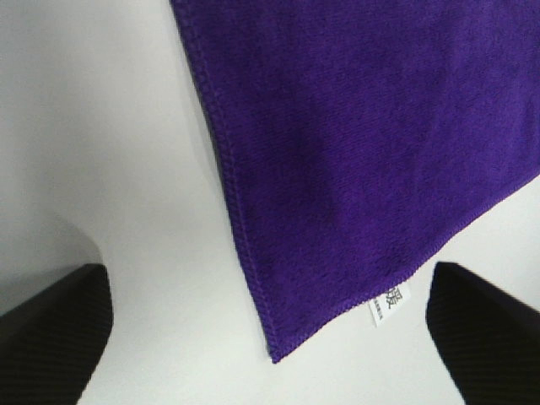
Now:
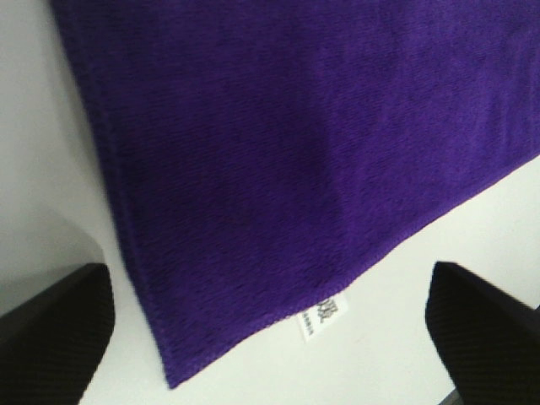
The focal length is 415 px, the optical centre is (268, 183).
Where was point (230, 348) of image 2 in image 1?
[318, 329]
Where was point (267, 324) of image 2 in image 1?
[347, 308]
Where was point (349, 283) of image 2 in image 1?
[413, 273]
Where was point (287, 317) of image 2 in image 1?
[362, 302]
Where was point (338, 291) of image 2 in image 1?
[404, 279]
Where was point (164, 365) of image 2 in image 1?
[268, 342]
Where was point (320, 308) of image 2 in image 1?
[387, 295]
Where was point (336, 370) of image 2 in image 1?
[401, 352]
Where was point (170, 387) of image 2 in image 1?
[274, 361]
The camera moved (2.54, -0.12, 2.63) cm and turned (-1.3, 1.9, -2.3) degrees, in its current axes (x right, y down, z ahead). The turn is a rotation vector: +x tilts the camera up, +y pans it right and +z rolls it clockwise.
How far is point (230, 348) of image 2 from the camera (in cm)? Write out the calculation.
In image 1: (318, 329)
Lens distortion: small
With the camera's turn undone = (318, 329) rotated by (1.3, -1.9, 2.3) degrees = (298, 320)
Disparity in x = 298 - 230 = 68 px
Pixels from centre = 298 - 268 = 30 px
Depth = (focal length × move right - pixels from centre × move ahead) / disparity = (415 × 2.54 - 30 × 2.63) / 68 = (1054.1 - 78.9) / 68 = 975.2 / 68 = 14.3 cm
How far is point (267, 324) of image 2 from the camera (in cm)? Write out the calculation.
In image 1: (347, 308)
Lens distortion: small
With the camera's turn undone = (347, 308) rotated by (1.3, -1.9, 2.3) degrees = (328, 300)
Disparity in x = 328 - 267 = 61 px
Pixels from centre = 328 - 268 = 60 px
Depth = (focal length × move right - pixels from centre × move ahead) / disparity = (415 × 2.54 - 60 × 2.63) / 61 = (1054.1 - 157.8) / 61 = 896.3 / 61 = 14.7 cm
